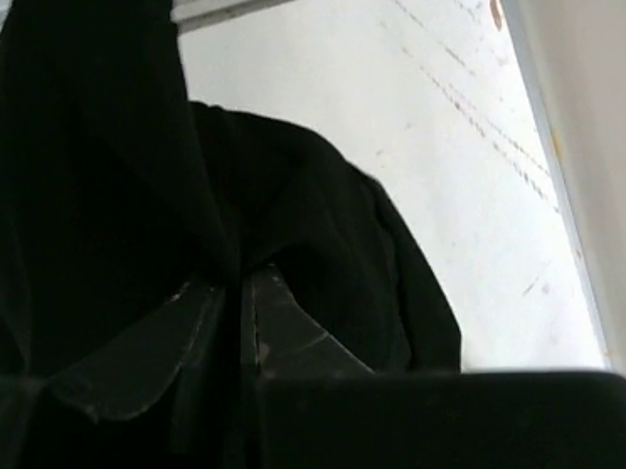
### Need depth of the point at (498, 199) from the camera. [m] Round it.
0.56m.

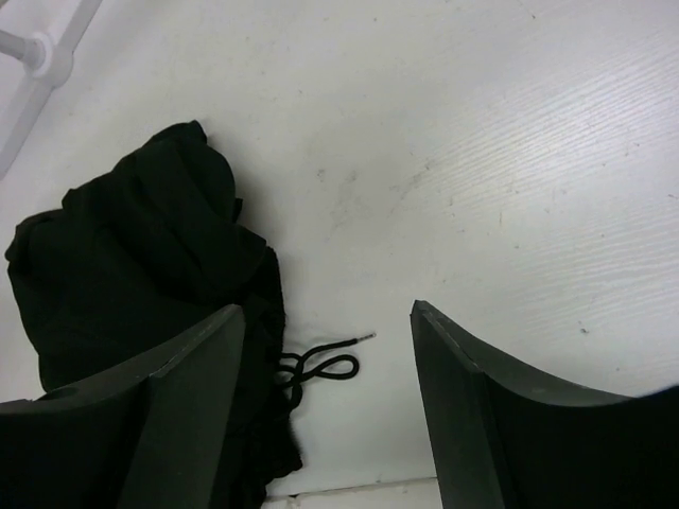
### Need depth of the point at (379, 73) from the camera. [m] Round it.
0.35m.

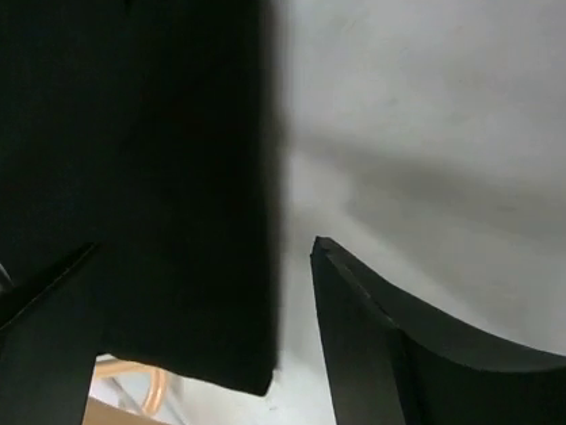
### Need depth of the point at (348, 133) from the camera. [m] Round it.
0.15m.

